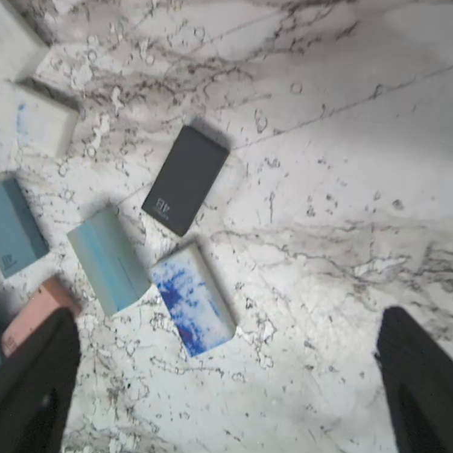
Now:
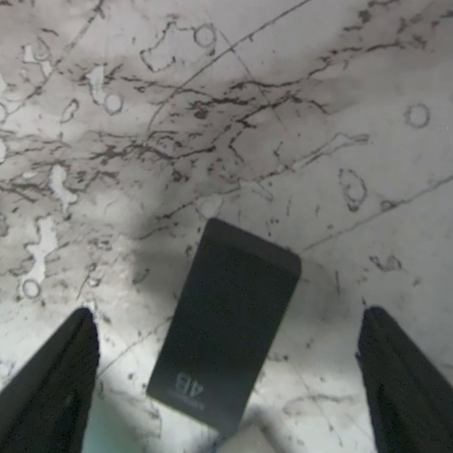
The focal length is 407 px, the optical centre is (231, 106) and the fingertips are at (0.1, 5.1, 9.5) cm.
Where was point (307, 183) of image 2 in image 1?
[239, 114]
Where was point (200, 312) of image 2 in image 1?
[174, 168]
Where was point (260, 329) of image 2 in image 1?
[204, 178]
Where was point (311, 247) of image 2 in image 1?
[236, 148]
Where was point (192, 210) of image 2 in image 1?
[180, 120]
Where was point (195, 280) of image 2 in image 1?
[174, 149]
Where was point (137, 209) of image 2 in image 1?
[152, 116]
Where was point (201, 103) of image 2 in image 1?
[192, 66]
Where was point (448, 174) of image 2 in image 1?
[308, 120]
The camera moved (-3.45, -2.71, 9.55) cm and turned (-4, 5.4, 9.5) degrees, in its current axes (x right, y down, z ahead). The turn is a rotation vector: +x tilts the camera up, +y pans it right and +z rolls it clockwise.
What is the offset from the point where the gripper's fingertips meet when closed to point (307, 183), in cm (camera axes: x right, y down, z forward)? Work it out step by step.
Match in image 1: (239, 114)
Lens distortion: small
Corrected for the turn = (239, 114) rotated by (4, -5.4, -9.5) degrees = (200, 87)
Shift in x = 200 − 307 = -107 px
Pixels from centre = 200 − 231 = -31 px
Depth = (focal length × move right − pixels from centre × move ahead) ÷ shift = (407 × (-3.45) − (-31) × 9.55) ÷ (-107) = (-1404.15 − (-296.05)) ÷ (-107) = -1108.1 ÷ (-107) = 10.4 cm
Right of the camera ≈ 1.9 cm
Down from the camera ≈ 1.8 cm
From the fingertips = (right, down, depth) − fingertips = (1.9, 1.8, 10.4) − (0.1, 5.1, 9.5) = (1.8, -3.3, 0.9) cm
Between the fingers? no
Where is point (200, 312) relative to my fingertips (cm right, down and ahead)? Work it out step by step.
Match in image 1: (174, 168)
Lens distortion: small
Corrected for the turn = (174, 168) rotated by (4, -5.4, -9.5) degrees = (144, 152)
Shift in y = 152 − 312 = -160 px
Pixels from centre = 152 − 106 = 46 px
Depth = (focal length × move down − pixels from centre × move ahead) ÷ shift = (407 × (-2.71) − 46 × 9.55) ÷ (-160) = (-1102.97 − 439.3) ÷ (-160) = -1542.27 ÷ (-160) = 9.6 cm
Right of the camera ≈ -0.7 cm
Down from the camera ≈ 4.6 cm
From the fingertips = (right, down, depth) − fingertips = (-0.7, 4.6, 9.6) − (0.1, 5.1, 9.5) = (-0.8, -0.5, 0.1) cm
Between the fingers? yes
